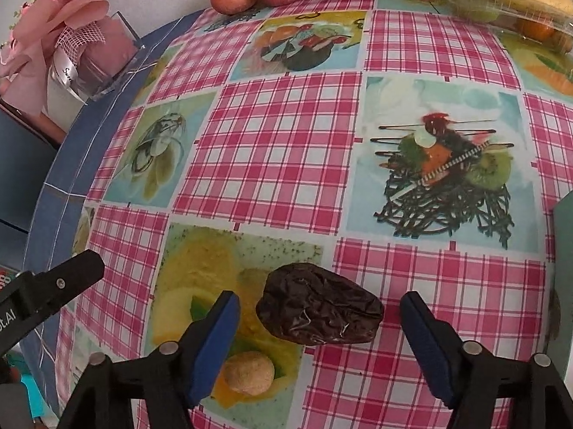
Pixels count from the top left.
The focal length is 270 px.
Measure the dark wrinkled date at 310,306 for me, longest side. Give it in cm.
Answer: Around 5 cm, longest side.
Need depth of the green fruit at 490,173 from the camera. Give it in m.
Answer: That's 0.13 m.
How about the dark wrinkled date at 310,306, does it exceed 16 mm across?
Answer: Yes.
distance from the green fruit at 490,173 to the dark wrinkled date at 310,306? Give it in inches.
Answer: Roughly 5 in.
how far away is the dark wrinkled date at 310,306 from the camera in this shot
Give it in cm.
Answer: Its depth is about 10 cm.
